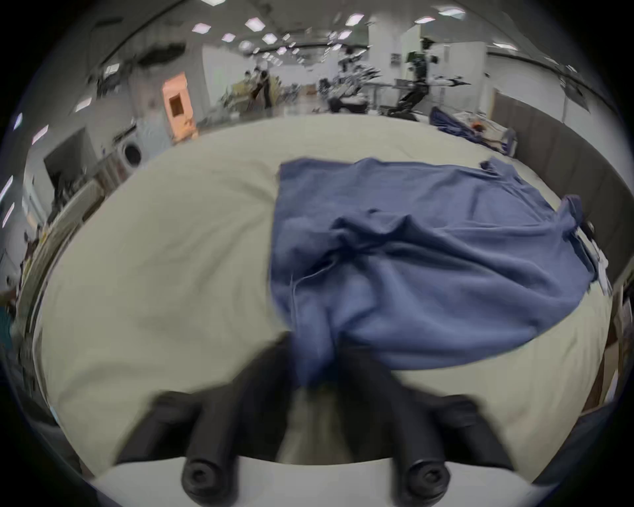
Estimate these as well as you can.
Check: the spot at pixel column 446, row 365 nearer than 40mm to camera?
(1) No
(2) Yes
1
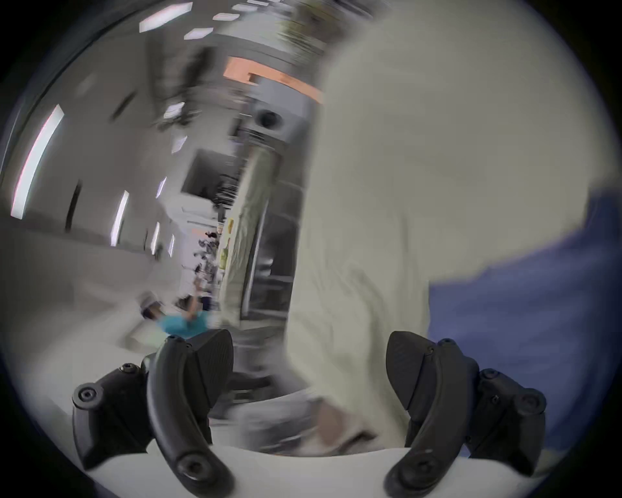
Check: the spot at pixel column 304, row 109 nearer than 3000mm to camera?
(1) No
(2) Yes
2
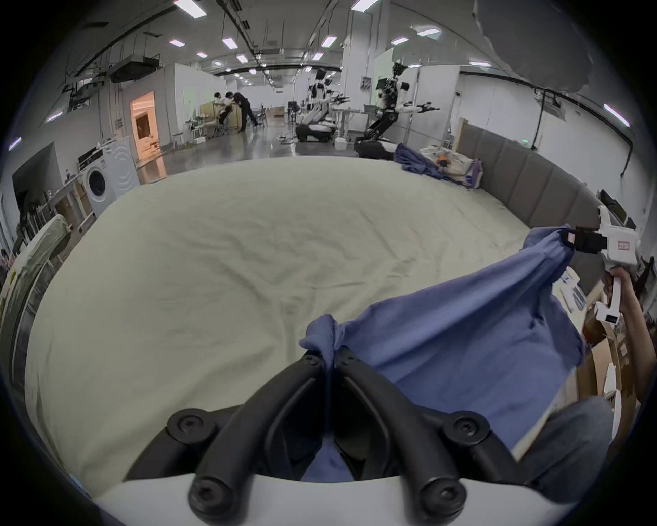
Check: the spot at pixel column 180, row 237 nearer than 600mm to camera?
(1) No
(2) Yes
2
